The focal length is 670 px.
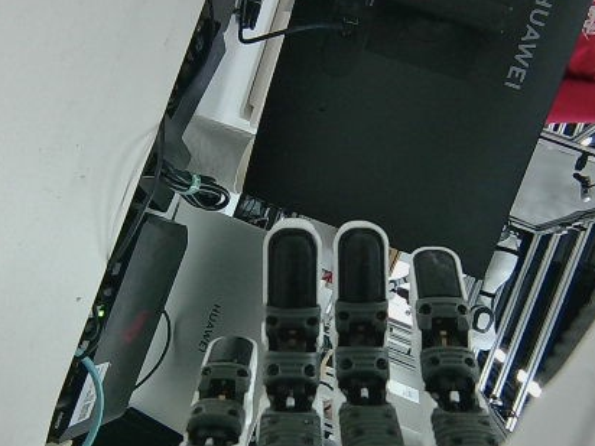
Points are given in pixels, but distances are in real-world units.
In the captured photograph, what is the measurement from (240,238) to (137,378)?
252 millimetres

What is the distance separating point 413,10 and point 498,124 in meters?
0.16

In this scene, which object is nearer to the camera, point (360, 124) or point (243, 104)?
point (360, 124)

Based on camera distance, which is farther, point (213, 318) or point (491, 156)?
point (213, 318)

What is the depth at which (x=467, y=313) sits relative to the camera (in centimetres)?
20.1

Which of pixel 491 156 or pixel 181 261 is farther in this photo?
pixel 181 261

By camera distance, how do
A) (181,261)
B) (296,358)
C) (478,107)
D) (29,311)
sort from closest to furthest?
(296,358)
(29,311)
(478,107)
(181,261)

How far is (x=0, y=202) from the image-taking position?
1.355ft

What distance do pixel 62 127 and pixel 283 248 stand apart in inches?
12.15

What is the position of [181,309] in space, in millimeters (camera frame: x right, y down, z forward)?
(-165, 123, 944)

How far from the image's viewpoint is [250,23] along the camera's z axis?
37.23 inches

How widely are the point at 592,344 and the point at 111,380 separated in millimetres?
767

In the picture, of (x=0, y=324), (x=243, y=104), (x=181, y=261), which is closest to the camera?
(x=0, y=324)

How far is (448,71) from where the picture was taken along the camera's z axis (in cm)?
75.8

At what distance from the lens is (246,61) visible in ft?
3.40

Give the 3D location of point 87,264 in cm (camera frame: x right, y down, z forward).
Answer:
(-17.6, 3.5, 55.9)

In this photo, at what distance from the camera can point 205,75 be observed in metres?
0.82

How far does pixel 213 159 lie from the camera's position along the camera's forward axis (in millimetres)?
857

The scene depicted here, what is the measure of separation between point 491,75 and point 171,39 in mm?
367

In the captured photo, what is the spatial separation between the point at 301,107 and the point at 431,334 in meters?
0.63

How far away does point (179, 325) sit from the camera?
0.95 m

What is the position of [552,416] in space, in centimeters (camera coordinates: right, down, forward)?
(3.1, 2.4, 8.1)

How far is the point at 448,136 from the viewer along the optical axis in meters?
0.77
